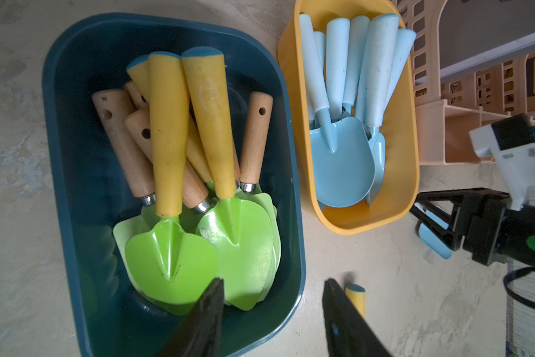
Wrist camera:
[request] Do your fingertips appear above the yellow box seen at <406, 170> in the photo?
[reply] no
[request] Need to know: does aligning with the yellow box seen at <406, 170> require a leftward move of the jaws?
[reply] no
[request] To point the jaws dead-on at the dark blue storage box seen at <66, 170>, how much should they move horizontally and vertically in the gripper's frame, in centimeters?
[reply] 12.9 centimeters to the left, 3.1 centimeters up
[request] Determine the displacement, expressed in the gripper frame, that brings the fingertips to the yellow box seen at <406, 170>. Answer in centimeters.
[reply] 16.4 centimeters to the right, 3.0 centimeters down, 17.3 centimeters forward
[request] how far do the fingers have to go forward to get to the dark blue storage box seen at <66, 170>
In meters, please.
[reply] 0.051 meters
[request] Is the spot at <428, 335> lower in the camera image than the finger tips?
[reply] yes
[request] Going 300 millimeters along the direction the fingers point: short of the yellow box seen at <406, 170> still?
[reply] no
